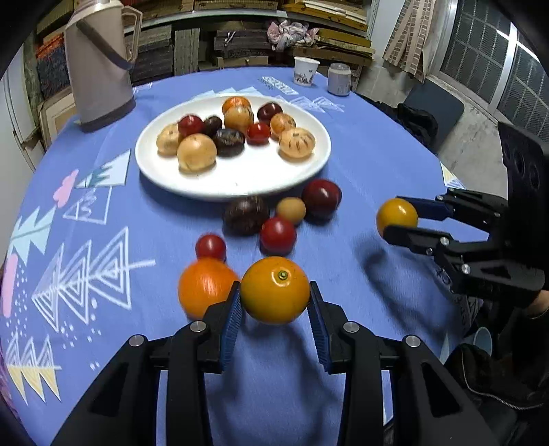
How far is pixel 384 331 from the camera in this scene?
151 mm

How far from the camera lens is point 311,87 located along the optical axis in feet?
1.622

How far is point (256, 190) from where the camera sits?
18.1 cm

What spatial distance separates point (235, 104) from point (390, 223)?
0.268 metres

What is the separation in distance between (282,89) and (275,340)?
542mm

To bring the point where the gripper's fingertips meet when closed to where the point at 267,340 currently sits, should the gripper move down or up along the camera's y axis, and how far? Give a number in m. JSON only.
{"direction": "down", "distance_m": 0.045}

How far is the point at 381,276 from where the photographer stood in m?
0.184

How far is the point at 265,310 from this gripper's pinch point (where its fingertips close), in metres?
0.034

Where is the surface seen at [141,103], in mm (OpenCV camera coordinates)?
(-334, -324, 373)

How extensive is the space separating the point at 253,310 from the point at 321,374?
0.282ft

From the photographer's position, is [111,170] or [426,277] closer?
[426,277]

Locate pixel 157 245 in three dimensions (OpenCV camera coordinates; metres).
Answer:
(-0.112, 0.011, 0.178)

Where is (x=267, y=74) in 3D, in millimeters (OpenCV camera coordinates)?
(-24, -502, 530)

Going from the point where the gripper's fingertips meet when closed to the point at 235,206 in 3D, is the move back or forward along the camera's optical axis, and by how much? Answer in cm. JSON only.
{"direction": "forward", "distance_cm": 3.9}

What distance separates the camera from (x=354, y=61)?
45.07 inches

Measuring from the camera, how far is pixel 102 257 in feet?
0.524

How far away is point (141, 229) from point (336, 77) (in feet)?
1.857

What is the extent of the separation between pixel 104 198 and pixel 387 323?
34.4 centimetres

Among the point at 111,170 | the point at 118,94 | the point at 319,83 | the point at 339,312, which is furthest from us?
the point at 319,83

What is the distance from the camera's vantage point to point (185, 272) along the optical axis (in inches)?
5.15

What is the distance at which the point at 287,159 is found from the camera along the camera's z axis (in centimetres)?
25.7

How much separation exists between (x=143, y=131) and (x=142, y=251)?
0.577 ft

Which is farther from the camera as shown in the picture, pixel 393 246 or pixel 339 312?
pixel 393 246

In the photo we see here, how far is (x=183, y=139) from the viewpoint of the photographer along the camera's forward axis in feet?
0.751

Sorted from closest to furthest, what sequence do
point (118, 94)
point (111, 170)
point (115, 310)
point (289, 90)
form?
point (115, 310) → point (111, 170) → point (118, 94) → point (289, 90)

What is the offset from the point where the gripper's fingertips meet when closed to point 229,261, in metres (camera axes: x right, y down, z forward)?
(-0.039, -0.010, 0.048)

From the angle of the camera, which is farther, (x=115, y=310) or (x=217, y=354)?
(x=115, y=310)
